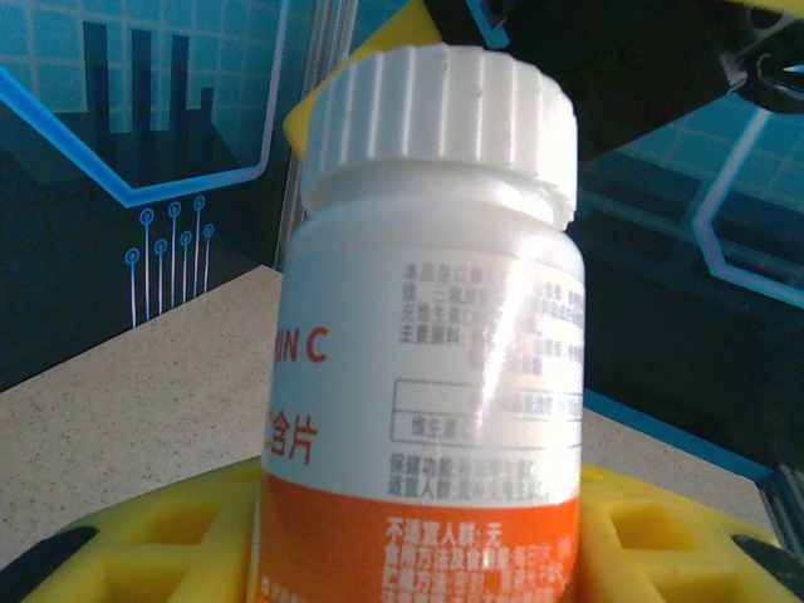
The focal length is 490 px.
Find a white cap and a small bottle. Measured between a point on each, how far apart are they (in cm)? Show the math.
White cap: at (459, 106), depth: about 5.7 cm
Small bottle: at (422, 452), depth: about 4.9 cm
Gap across the image: about 3.8 cm
Depth gap = 5.7 - 4.9 = 0.8 cm
Straight-line distance = sqrt(gap across the image^2 + depth gap^2) = sqrt(3.8^2 + 0.8^2) = 3.9 cm
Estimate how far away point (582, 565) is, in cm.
6.2
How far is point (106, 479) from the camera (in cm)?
36.9
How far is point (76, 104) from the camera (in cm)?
38.1
